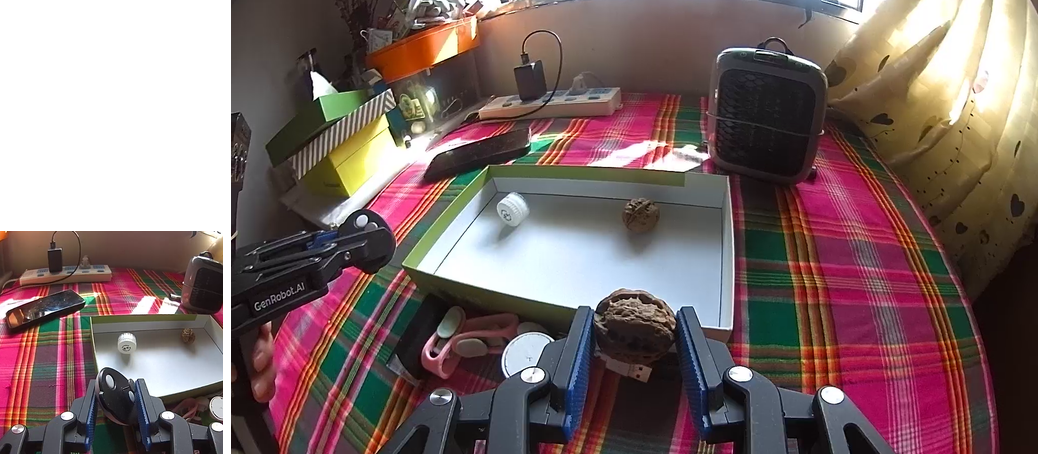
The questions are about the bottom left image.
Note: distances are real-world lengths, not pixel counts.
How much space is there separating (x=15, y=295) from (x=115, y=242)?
1.209 ft

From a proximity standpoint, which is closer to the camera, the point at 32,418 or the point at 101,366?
the point at 32,418

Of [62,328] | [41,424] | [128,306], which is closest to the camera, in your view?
[41,424]

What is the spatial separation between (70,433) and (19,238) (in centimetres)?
62.1

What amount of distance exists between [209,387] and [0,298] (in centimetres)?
48.6

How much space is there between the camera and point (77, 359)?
0.23 m

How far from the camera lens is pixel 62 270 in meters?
0.42

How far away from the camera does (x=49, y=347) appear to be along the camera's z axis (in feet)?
0.81

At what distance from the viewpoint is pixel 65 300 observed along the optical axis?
12.74 inches

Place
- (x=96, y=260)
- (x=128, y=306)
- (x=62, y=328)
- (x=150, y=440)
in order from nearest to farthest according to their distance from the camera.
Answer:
(x=150, y=440) → (x=62, y=328) → (x=128, y=306) → (x=96, y=260)

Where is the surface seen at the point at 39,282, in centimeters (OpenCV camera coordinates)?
(-19.1, -16.0, 39.0)

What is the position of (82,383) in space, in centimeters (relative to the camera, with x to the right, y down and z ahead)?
(-3.7, 5.3, 20.6)

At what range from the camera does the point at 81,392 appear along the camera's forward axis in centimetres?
19.7

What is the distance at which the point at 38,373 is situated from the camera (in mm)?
210

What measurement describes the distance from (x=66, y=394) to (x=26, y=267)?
20.74 inches

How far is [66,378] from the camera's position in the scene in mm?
210

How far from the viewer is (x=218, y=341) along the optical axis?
271 mm

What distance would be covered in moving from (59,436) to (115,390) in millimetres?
51

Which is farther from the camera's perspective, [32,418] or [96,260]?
[96,260]

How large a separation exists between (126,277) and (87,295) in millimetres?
170

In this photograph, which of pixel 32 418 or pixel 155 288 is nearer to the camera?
pixel 32 418

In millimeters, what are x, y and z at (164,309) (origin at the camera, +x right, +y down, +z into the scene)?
(119, -73, 352)

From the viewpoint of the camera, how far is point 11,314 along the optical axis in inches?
11.12
